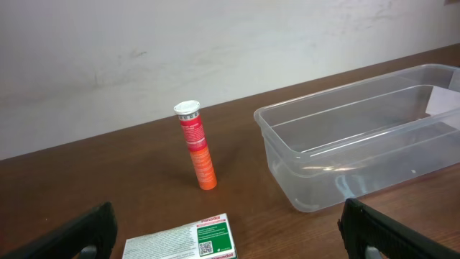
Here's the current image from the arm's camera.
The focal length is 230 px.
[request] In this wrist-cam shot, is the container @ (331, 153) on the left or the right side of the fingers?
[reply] right
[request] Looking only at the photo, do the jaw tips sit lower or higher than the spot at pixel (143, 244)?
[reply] higher
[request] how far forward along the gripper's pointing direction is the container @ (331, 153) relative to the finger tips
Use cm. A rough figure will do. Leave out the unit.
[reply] 13
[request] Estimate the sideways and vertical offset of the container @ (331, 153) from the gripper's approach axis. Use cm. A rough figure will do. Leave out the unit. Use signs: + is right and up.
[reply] (10, -5)
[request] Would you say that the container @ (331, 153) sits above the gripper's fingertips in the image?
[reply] yes
